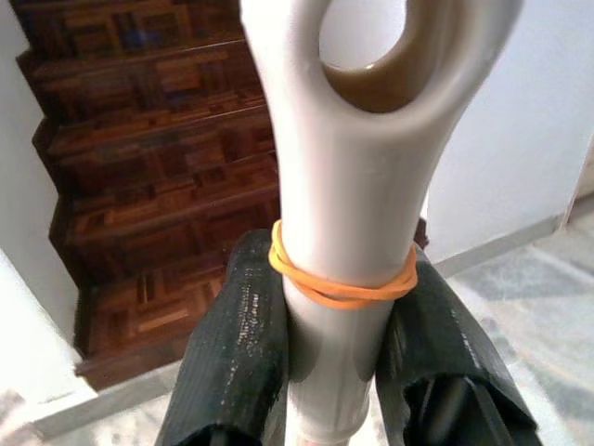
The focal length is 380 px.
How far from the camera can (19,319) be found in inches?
28.60

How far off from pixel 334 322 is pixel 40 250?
90.1 cm

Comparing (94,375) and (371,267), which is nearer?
(371,267)

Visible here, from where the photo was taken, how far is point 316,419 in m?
0.087

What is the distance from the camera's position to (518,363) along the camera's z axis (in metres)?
0.888

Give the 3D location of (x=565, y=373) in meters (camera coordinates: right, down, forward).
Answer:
(0.600, 0.346, 0.859)

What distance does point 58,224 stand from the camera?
89.7 cm

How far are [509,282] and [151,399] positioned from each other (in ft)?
3.317

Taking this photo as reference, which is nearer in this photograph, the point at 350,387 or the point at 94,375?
the point at 350,387

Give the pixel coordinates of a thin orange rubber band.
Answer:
(344, 283)

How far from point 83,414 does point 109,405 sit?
0.055 m

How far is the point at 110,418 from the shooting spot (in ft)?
2.903

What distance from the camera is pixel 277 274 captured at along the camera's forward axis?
7.2cm

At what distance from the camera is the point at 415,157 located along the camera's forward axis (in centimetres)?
6.0

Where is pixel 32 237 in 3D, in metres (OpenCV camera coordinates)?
(-0.544, 0.033, 0.771)

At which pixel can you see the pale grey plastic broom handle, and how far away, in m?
[348,242], 0.056 m

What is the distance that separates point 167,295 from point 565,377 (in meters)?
0.942

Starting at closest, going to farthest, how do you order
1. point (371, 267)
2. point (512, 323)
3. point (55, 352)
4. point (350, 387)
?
point (371, 267), point (350, 387), point (55, 352), point (512, 323)

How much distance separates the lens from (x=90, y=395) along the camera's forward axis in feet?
2.762
